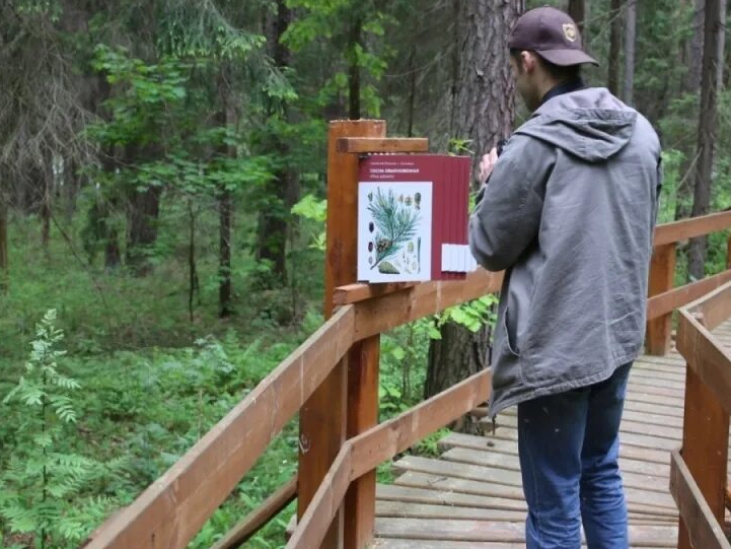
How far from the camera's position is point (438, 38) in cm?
1613

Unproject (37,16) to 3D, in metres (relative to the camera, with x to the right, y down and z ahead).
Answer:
(-3.20, -2.53, 10.54)

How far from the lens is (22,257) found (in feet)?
79.9

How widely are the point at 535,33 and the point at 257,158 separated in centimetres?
1241

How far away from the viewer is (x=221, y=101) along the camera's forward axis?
13781mm

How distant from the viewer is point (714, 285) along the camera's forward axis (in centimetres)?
889

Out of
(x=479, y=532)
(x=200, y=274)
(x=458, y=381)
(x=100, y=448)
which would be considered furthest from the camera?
(x=200, y=274)

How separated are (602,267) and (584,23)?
1419 centimetres

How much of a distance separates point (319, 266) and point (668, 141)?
10349mm

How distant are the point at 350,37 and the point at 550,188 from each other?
13492 mm

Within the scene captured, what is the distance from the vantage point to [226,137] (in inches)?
601

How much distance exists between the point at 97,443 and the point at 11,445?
2.74ft

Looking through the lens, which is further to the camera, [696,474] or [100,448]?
[100,448]

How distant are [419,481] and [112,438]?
4.99 meters

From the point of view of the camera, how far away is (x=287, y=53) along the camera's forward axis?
696 inches

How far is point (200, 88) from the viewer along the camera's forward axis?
531 inches

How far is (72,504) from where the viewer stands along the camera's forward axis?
8.19m

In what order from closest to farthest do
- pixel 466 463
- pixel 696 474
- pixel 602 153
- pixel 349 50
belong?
pixel 602 153 → pixel 696 474 → pixel 466 463 → pixel 349 50

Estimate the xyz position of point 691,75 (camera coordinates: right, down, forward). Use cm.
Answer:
(739, -451, 2314)

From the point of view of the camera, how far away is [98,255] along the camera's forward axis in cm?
2442

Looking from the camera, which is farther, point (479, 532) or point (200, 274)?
point (200, 274)

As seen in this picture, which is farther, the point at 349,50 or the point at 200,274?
the point at 200,274

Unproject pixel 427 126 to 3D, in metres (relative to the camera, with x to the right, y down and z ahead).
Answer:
(0.98, -2.33, 16.42)
